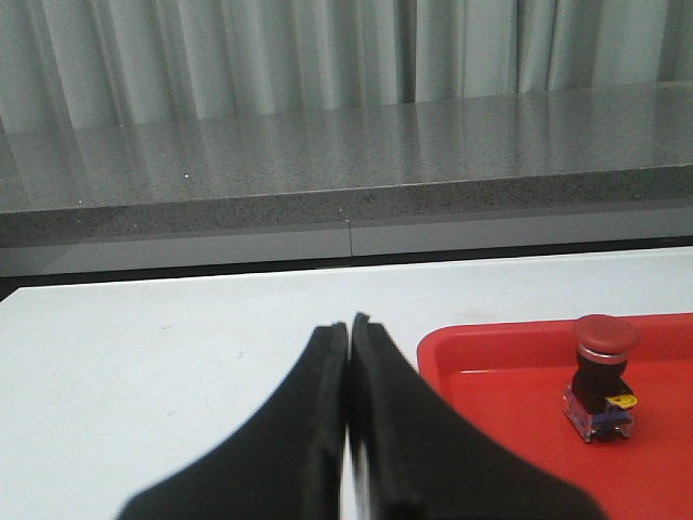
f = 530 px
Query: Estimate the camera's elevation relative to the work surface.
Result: The camera is at 273mm.
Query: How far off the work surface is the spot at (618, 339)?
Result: It's 79mm up.
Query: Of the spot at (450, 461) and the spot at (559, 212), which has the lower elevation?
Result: The spot at (559, 212) is lower.
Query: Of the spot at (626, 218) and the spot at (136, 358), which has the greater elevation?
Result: It's the spot at (626, 218).
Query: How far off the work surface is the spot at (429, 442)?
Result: Its height is 221mm.
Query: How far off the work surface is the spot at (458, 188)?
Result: Its height is 89mm.
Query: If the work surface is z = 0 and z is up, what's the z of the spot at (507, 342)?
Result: It's 24mm up.
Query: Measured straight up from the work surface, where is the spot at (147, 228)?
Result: Its height is 66mm.
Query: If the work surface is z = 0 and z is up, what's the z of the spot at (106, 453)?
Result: It's 0mm up.
